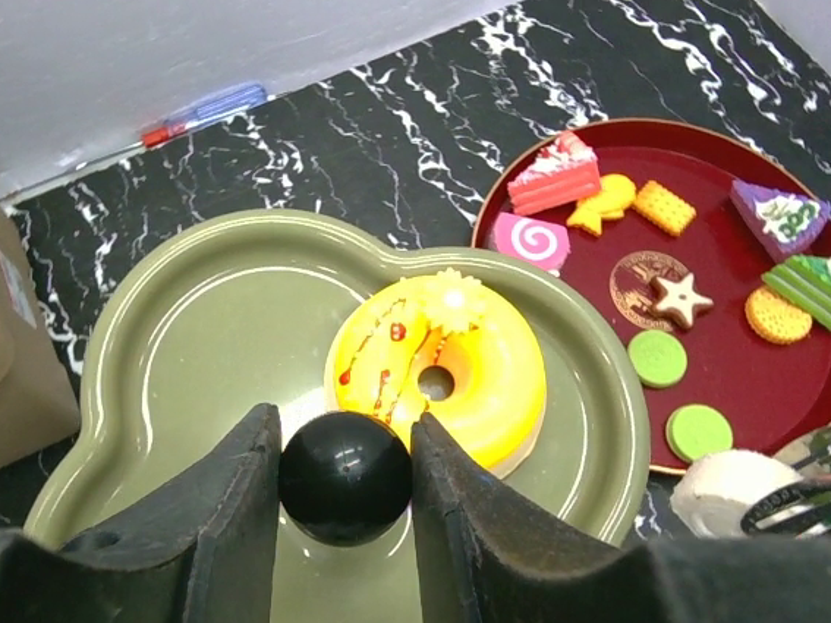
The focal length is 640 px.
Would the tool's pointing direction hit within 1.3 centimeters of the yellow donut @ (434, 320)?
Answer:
No
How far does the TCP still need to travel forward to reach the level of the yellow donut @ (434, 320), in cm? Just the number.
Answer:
4.2
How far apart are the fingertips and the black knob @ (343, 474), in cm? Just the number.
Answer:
2.5
